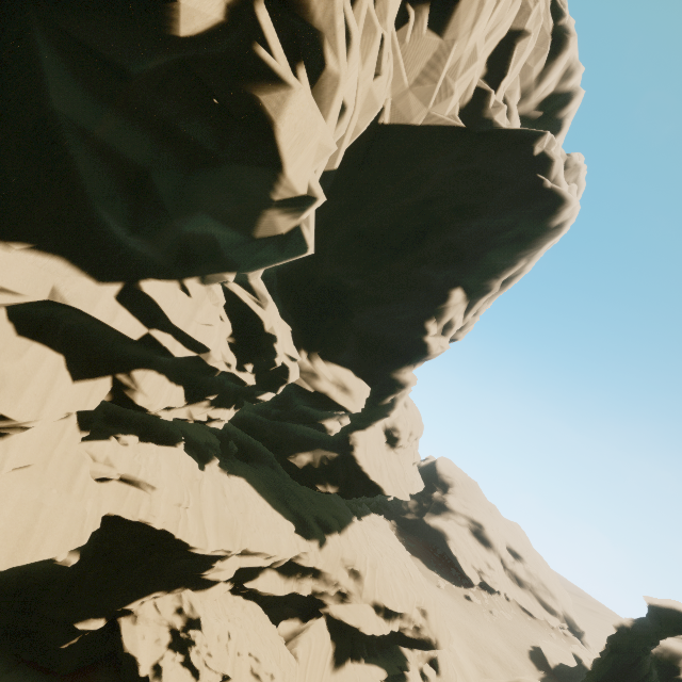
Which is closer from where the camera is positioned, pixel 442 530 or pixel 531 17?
pixel 531 17

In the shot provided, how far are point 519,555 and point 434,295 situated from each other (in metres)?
78.7

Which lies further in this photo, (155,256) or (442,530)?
(442,530)

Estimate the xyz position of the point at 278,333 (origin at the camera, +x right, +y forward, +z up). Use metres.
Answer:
(-2.68, 14.64, 0.34)

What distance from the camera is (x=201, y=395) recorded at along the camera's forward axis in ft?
48.7

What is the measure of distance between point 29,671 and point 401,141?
28.4 meters

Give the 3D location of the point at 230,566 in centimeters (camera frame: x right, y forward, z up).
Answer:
(-576, 1781, -1177)

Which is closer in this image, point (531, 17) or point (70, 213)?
point (70, 213)

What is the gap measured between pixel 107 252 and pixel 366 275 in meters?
16.3

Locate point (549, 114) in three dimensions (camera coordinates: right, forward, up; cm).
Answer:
(1513, 2477, 1645)

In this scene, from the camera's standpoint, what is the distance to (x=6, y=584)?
451 inches

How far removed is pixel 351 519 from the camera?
31.9 metres

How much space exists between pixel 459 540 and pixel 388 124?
252ft

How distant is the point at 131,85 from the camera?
5.35 meters

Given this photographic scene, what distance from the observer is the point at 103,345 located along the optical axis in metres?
10.1

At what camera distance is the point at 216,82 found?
5.43 meters

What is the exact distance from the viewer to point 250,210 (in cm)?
777

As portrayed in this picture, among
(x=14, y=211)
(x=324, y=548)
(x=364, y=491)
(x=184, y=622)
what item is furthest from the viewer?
(x=364, y=491)

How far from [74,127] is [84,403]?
6.98 meters

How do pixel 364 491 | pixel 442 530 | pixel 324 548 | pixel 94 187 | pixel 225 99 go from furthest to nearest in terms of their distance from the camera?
pixel 442 530
pixel 364 491
pixel 324 548
pixel 94 187
pixel 225 99

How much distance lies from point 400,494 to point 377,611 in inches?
346

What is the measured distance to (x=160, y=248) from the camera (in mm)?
8523

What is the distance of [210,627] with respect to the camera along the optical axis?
50.5ft
